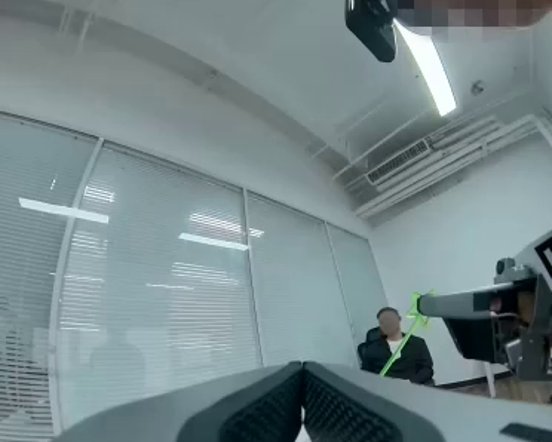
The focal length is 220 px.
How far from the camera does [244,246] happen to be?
1.512 meters

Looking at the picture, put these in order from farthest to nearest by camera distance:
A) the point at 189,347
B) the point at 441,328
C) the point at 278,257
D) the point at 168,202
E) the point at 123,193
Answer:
the point at 441,328, the point at 278,257, the point at 168,202, the point at 123,193, the point at 189,347

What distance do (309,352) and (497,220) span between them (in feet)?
8.615

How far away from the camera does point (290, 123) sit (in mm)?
2483

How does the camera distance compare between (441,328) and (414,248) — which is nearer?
(441,328)

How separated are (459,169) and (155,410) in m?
3.505

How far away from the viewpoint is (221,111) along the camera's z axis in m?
2.011

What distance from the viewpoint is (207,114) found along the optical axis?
1.859m

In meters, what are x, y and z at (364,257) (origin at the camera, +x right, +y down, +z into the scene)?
(1.105, 0.445, 2.640)

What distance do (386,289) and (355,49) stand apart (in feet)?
8.996

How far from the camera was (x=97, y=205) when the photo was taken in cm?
99.9

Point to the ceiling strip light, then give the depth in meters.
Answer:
(434, 71), 1.360 meters

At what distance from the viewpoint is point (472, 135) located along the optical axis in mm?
1996

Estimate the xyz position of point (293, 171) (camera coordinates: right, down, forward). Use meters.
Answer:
(0.176, -0.531, 2.370)

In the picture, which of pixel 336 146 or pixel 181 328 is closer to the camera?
pixel 181 328

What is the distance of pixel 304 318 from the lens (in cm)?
154.6

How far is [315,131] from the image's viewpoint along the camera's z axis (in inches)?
95.77

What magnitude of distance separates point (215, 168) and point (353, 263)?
1.755m
